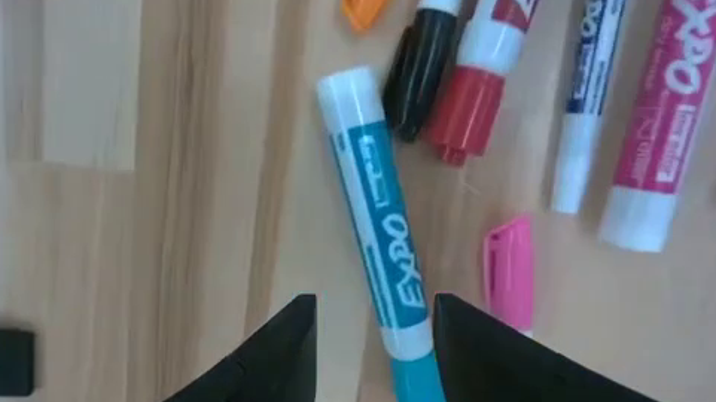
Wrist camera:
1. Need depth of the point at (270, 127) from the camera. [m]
0.159
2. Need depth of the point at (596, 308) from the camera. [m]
0.169
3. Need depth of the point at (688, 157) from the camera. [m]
0.146
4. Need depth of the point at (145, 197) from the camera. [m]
0.163
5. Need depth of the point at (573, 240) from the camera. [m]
0.165
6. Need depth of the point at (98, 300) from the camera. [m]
0.169
